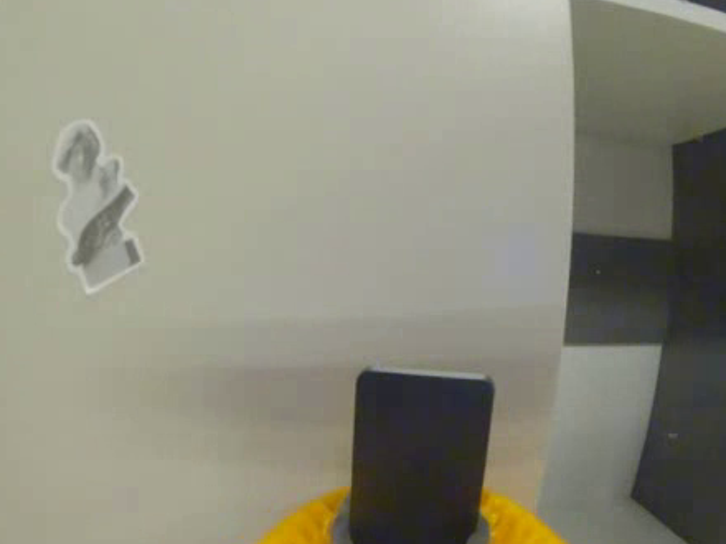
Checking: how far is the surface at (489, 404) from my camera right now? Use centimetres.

11.3 cm

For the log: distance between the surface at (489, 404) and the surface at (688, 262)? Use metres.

0.417 m

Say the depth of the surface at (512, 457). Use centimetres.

15.4 cm

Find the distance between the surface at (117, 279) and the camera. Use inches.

6.0 in

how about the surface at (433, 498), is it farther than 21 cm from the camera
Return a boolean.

false

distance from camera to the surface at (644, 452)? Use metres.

0.466 m

